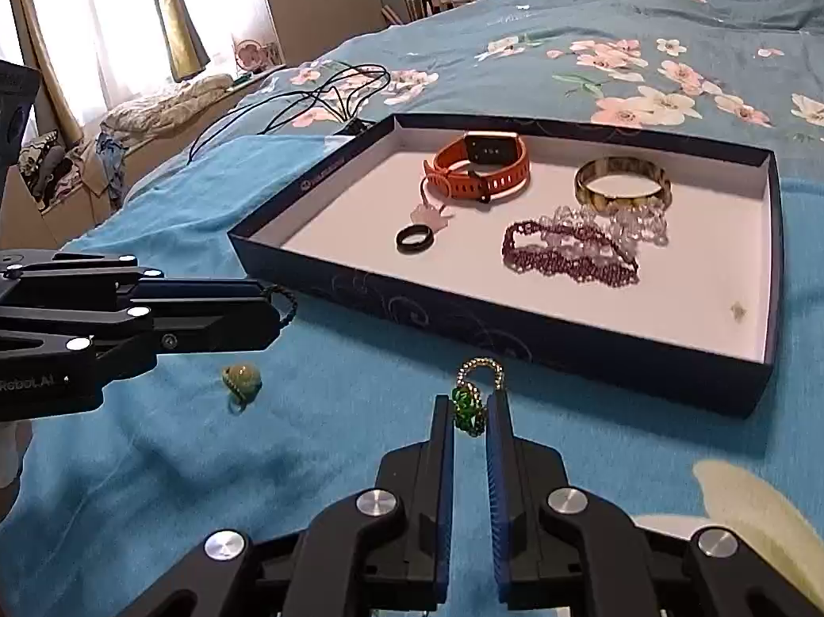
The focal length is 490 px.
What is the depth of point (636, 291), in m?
0.227
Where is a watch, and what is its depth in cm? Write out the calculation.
Location: (504, 150)
Opposite edges: (424, 167), (529, 167)
Size in the image = 529 - 424 = 105 px
Real size ~ 7.1 cm
Distance = focal length * real size / size in the image = 490 * 7.1 / 105 = 33.1 cm
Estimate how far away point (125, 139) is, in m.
1.717
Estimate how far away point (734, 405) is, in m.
0.160
